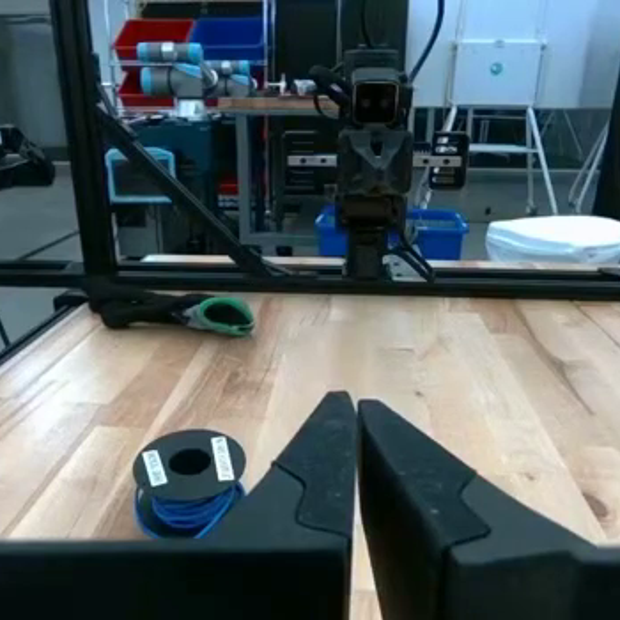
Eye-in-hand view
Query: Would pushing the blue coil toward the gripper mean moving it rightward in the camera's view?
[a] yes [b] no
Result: a
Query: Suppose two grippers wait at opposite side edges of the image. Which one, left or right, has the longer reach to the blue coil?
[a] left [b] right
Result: b
